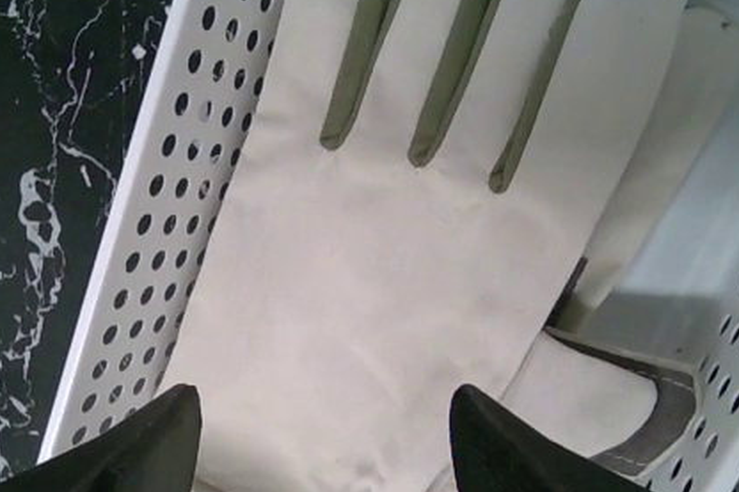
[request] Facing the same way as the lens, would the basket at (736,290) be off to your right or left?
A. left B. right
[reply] B. right
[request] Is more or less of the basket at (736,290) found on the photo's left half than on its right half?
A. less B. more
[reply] A. less
